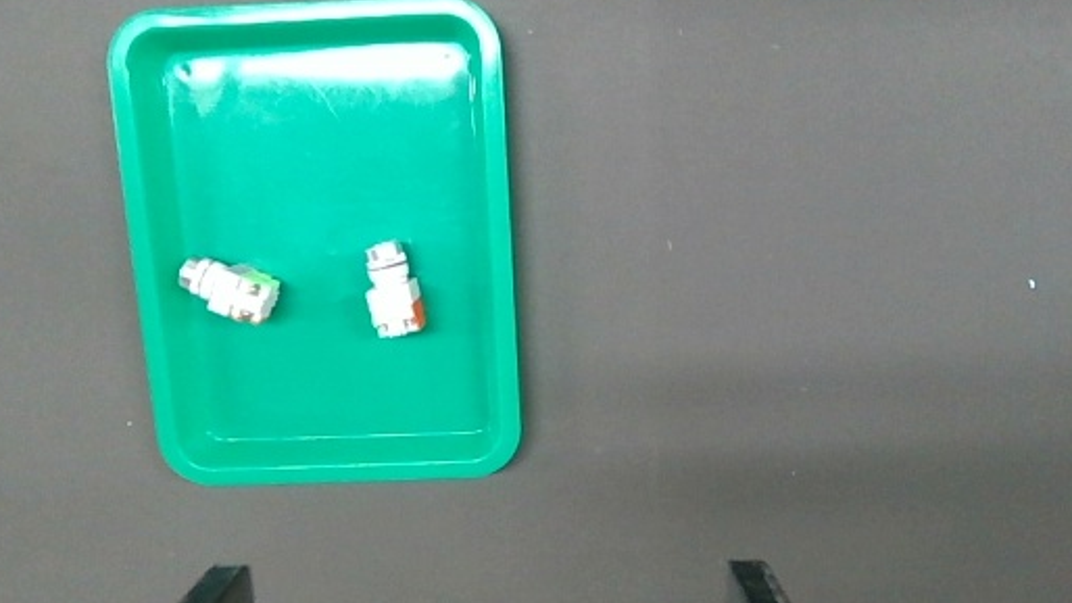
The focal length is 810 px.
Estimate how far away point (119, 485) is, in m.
0.624
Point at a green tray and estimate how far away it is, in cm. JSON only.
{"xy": [295, 136], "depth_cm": 57.2}
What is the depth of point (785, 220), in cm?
57.5
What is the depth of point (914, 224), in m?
0.573
